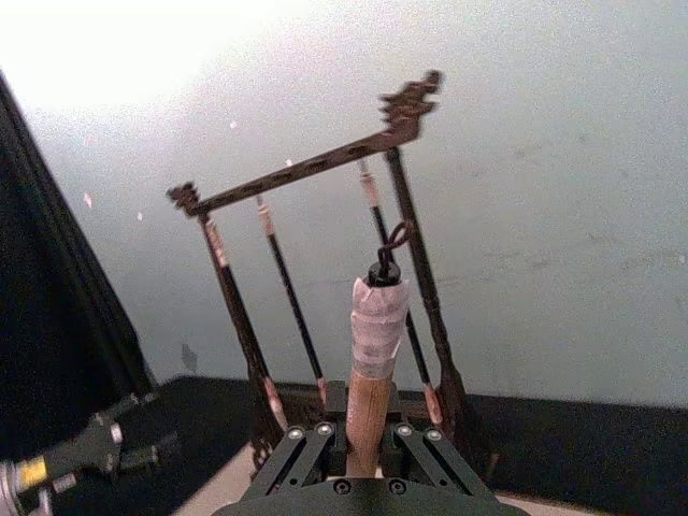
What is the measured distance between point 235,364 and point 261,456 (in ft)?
1.209

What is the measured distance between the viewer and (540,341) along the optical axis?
48.5 cm

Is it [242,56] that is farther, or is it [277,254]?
[242,56]

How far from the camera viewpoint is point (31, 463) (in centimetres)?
43.6

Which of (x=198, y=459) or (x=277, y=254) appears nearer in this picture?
(x=277, y=254)

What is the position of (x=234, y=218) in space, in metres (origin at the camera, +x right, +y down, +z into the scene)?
(-0.178, -0.066, 0.707)

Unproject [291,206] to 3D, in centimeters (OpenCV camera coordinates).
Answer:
(-7.3, -7.6, 62.7)

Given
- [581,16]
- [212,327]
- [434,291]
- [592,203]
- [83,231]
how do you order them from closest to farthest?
[434,291], [581,16], [592,203], [212,327], [83,231]

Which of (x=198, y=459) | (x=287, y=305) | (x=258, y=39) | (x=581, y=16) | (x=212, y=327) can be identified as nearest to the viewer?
(x=581, y=16)

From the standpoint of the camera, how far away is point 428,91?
288mm

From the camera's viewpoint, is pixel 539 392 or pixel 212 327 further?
pixel 212 327

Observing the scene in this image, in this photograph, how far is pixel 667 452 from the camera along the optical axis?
1.234 ft

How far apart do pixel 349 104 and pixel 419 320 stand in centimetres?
29.3

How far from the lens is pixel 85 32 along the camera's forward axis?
0.754m

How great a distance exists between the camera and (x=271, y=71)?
1.839 ft

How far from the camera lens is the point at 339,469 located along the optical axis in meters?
0.136

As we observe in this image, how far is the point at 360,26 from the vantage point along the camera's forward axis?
472mm

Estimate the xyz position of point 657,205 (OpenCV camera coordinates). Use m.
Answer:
(0.286, -0.048, 0.379)

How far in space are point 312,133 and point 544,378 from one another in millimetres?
419

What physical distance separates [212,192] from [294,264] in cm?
19.3

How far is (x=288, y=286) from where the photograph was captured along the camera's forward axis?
413mm

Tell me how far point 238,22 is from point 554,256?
1.619ft

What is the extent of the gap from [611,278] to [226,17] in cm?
57.0
